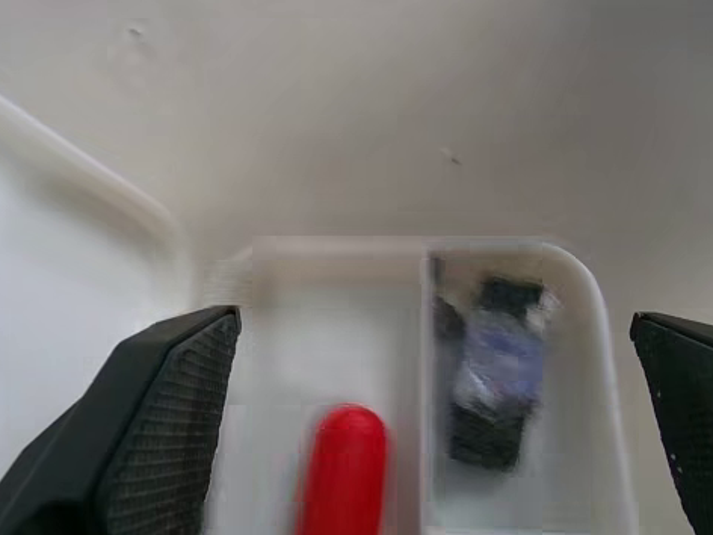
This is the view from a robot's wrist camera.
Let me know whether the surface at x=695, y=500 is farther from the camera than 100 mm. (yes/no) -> no
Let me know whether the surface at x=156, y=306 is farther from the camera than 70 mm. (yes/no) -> yes
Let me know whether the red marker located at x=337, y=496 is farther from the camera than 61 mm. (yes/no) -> yes
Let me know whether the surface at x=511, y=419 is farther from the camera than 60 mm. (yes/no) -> yes
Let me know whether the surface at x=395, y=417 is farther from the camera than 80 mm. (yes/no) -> yes
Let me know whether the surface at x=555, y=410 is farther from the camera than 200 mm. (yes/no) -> no
